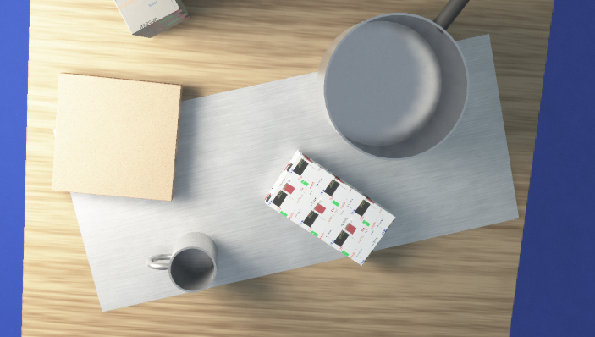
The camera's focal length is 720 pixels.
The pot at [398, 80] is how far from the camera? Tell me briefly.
From the viewpoint of this photo, the pot at [398, 80] is 1096 millimetres away.
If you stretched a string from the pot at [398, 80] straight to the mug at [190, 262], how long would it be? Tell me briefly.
The distance separating the pot at [398, 80] and the mug at [190, 262] is roughly 424 millimetres.
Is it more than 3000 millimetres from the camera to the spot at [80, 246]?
nope
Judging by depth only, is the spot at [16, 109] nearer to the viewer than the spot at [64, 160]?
nope
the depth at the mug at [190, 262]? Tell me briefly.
The depth of the mug at [190, 262] is 1112 millimetres.
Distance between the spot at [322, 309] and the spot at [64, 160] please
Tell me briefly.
The spot at [322, 309] and the spot at [64, 160] are 458 millimetres apart.
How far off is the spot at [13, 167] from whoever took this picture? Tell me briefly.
The camera is separated from the spot at [13, 167] by 1770 millimetres.
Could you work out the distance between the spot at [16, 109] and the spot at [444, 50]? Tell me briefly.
Going straight from the spot at [16, 109] to the spot at [444, 50] covers 1145 millimetres.
